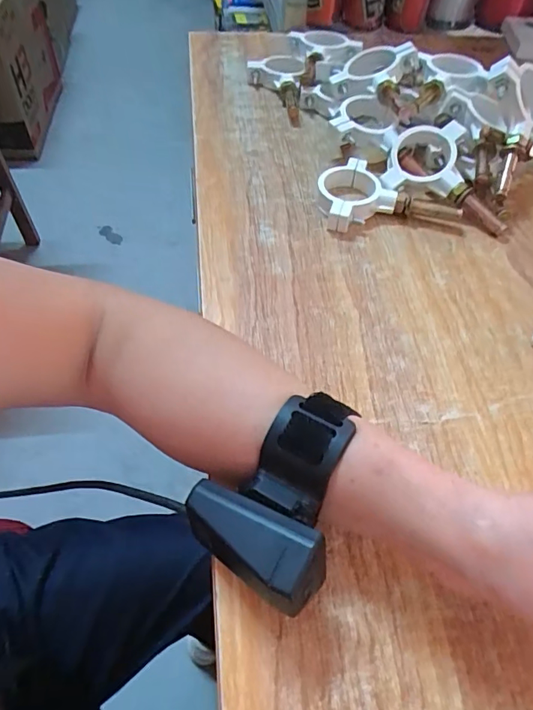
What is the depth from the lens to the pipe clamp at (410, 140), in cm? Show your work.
Edges: (378, 178), (463, 178)
Physical size across the line of sight ≈ 7.6 cm
Apparent size = 463 - 378 = 85 px
Focal length ≈ 480 px
Distance = focal length · physical size / apparent size = 480 · 7.6 / 85 = 42.9 cm
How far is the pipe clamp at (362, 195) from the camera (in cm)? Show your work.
Edges: (326, 222), (397, 193)
Physical size across the line of sight ≈ 6.7 cm
Apparent size = √((397 - 326)² + (222 - 193)²) = 77 px
Distance = focal length · physical size / apparent size = 480 · 6.7 / 77 = 41.8 cm
